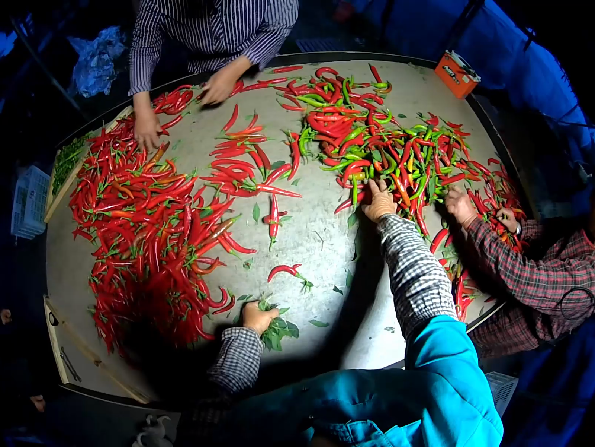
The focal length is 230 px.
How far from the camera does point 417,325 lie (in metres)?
0.268

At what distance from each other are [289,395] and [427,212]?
643 millimetres

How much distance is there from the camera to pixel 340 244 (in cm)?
61.3

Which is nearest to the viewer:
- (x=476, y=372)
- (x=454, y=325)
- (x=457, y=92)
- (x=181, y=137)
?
(x=476, y=372)

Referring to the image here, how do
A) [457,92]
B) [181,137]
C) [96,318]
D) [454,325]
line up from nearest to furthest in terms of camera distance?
[454,325] → [96,318] → [181,137] → [457,92]

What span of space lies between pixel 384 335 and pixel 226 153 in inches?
27.90

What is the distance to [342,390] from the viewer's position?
24.4cm

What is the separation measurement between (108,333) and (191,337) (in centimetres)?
31.2

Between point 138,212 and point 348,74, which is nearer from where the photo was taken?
point 138,212

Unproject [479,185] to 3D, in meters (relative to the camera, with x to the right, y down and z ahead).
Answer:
(0.721, -0.150, 0.685)

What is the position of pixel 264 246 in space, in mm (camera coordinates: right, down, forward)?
(-87, 62, 601)

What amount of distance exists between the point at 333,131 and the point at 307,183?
0.197 meters

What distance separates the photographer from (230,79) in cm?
58.7

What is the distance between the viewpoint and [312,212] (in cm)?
63.3

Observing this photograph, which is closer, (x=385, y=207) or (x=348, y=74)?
(x=385, y=207)

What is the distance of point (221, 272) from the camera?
57.9cm

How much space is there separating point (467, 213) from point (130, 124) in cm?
118.5

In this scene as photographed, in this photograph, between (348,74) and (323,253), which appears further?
(348,74)

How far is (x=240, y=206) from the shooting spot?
2.040 ft

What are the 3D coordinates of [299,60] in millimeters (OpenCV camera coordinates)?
(19, -694, 801)

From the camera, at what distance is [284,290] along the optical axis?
0.573 m

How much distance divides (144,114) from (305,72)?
0.637 meters

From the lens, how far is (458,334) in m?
0.212
